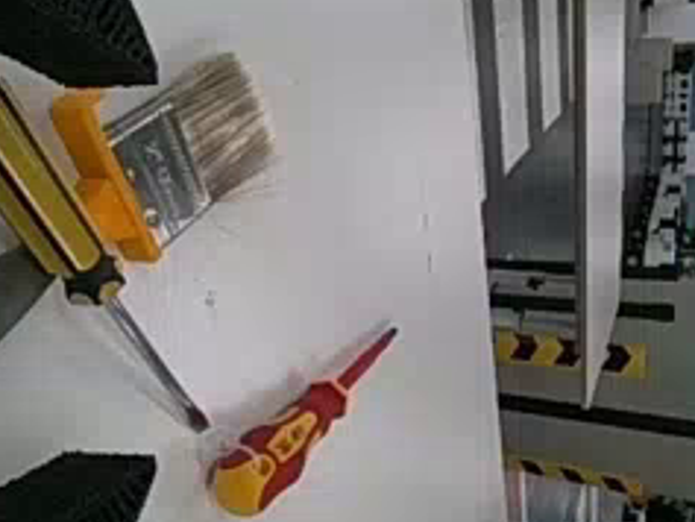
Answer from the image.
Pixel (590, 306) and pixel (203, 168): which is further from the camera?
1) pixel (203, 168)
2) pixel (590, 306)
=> 2
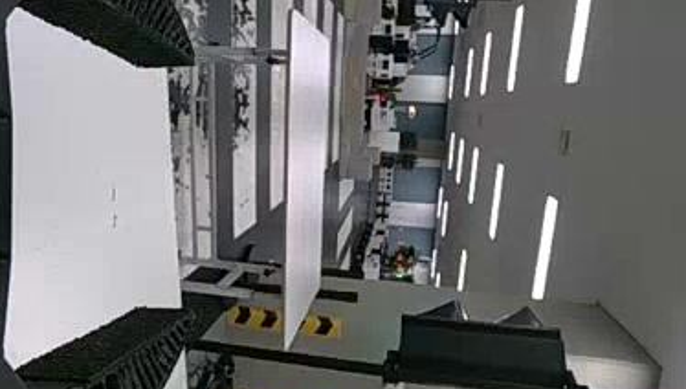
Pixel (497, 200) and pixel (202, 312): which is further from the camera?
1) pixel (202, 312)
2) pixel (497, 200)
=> 2
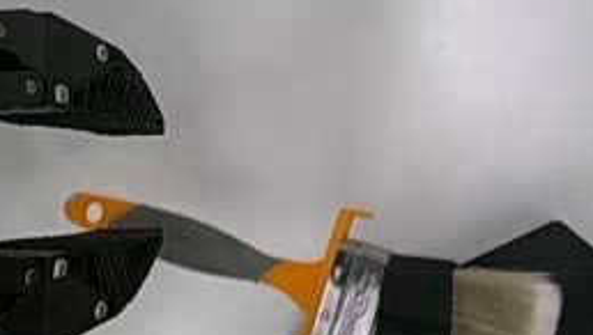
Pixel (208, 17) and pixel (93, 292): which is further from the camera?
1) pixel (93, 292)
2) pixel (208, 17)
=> 2
